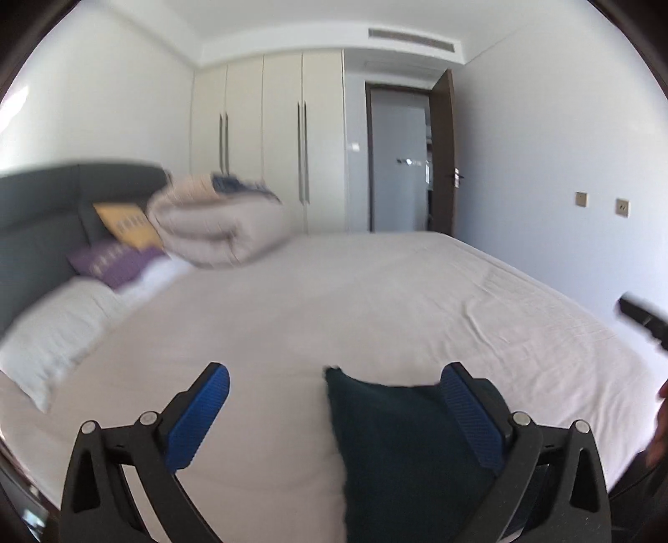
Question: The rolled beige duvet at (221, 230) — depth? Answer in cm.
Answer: 101.2 centimetres, roughly.

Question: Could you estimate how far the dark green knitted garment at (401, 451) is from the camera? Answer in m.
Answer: Roughly 0.242 metres.

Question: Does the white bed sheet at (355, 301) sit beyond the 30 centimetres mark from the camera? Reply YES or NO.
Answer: YES

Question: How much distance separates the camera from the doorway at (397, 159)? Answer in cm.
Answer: It's 330.5 centimetres away.

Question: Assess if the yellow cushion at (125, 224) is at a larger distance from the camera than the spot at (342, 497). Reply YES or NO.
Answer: YES

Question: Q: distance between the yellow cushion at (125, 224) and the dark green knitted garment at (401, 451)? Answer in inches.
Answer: About 50.4 inches, straight-line.

